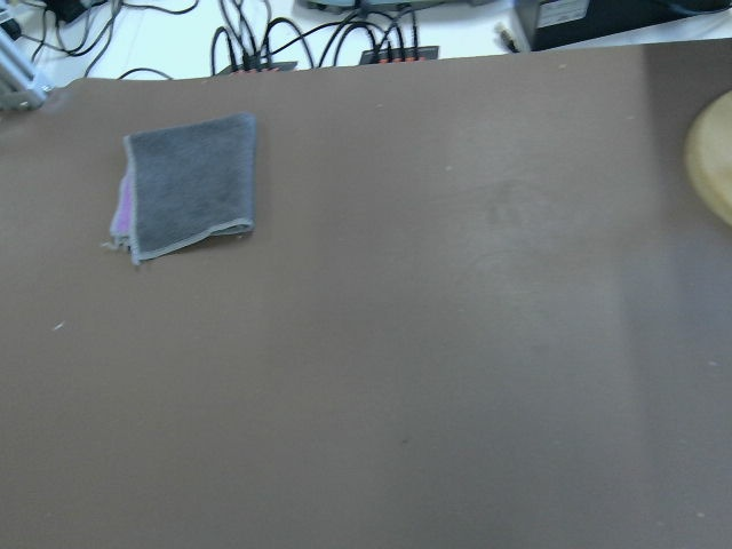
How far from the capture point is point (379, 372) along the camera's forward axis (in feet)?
1.26

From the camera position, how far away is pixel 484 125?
0.46 meters

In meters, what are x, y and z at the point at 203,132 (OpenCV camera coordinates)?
(-0.153, -0.131, 0.492)

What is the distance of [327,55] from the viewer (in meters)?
0.62

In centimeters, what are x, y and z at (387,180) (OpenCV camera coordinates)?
(1.7, -7.9, 45.0)

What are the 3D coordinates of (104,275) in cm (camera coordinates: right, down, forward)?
(-22.6, 0.2, 45.4)

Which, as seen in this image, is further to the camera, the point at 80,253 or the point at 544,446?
the point at 80,253

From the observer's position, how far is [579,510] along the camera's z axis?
32.8 centimetres

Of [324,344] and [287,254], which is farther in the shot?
[287,254]

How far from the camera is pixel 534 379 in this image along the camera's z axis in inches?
14.35

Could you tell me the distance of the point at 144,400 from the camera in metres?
0.40

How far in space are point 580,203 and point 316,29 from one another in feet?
1.32

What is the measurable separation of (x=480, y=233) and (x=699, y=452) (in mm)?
205

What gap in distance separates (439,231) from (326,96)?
0.18 meters

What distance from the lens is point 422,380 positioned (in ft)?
1.23

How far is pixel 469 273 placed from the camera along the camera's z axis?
0.40m

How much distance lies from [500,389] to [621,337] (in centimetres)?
9.2

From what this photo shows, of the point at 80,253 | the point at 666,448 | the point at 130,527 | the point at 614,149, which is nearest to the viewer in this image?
the point at 666,448

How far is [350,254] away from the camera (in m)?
0.43

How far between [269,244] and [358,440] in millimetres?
177

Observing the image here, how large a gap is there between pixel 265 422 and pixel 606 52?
1.405ft

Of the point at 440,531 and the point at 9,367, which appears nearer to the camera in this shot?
the point at 440,531

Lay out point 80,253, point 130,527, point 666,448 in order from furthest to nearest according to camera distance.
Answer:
point 80,253
point 130,527
point 666,448
